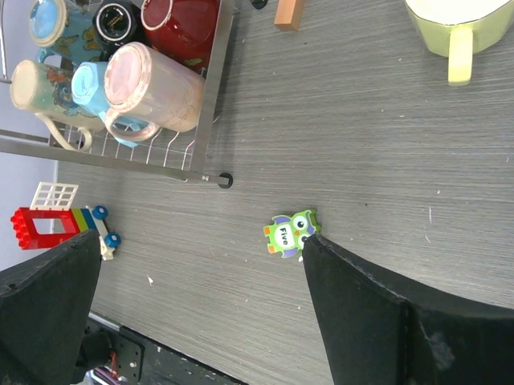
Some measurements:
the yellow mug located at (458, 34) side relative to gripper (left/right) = right
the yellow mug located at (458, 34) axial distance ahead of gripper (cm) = 19.1
